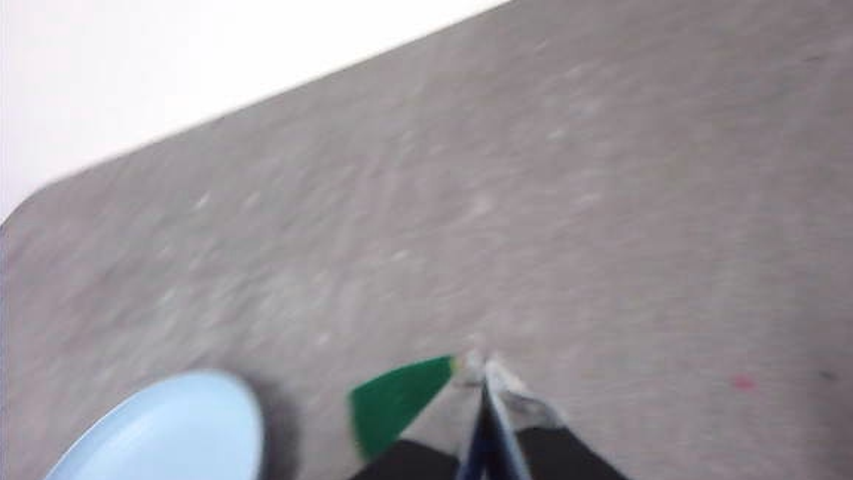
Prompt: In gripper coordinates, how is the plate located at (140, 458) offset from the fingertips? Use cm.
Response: Shift 24.2 centimeters left, 23.7 centimeters down and 27.3 centimeters forward.

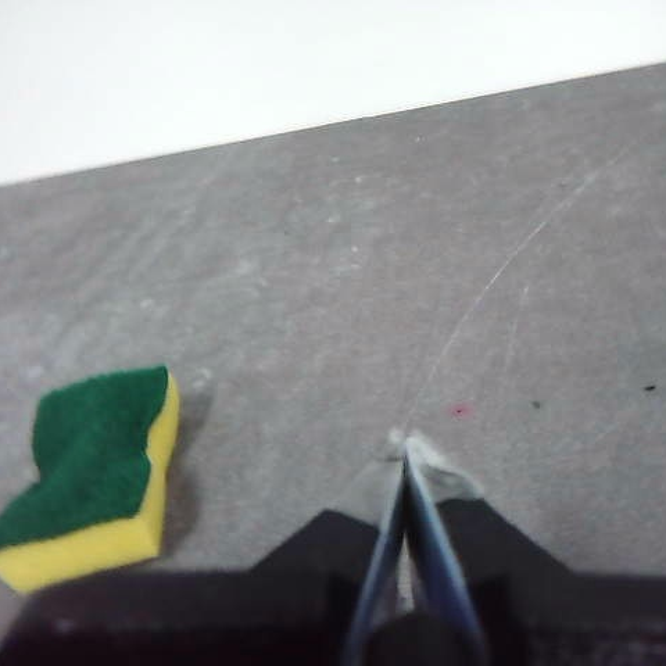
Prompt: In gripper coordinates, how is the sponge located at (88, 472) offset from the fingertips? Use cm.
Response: Shift 13.9 centimeters left, 8.5 centimeters down and 11.9 centimeters forward.

